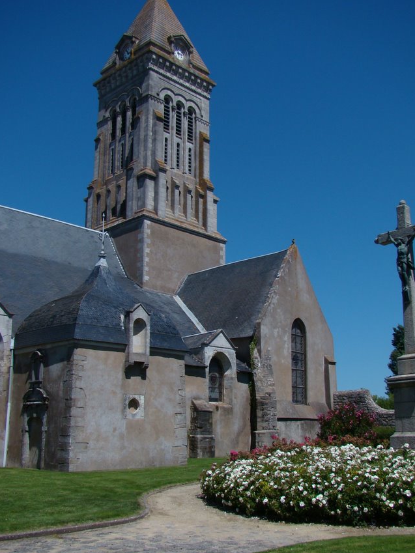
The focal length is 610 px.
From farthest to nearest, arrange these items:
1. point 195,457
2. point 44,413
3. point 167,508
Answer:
point 195,457
point 44,413
point 167,508

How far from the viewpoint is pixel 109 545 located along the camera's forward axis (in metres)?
7.94

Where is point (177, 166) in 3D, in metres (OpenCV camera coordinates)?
(-1.63, -6.01, 33.47)

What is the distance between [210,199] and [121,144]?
5869mm

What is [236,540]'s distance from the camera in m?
8.54

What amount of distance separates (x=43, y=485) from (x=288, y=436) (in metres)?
13.7

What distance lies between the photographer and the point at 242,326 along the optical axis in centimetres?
2533

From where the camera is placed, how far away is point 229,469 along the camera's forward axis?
477 inches

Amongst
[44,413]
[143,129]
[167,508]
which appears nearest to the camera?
[167,508]

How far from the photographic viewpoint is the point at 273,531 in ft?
30.2

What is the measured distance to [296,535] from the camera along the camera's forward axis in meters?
8.91

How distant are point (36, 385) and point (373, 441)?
35.4ft

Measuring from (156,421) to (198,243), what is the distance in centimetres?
1500

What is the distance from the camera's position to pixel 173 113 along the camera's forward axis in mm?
34012

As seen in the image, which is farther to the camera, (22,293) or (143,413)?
(22,293)

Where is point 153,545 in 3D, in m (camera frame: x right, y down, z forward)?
(-0.72, 3.59, 8.05)

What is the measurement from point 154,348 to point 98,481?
5853 millimetres

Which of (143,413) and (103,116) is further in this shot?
(103,116)

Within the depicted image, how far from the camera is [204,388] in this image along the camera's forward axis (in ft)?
75.1

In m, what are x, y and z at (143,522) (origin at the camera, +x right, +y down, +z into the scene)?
(-1.04, 3.98, 9.77)

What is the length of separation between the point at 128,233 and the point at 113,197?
3524 mm

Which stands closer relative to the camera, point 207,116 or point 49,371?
point 49,371

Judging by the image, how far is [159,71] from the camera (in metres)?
33.8
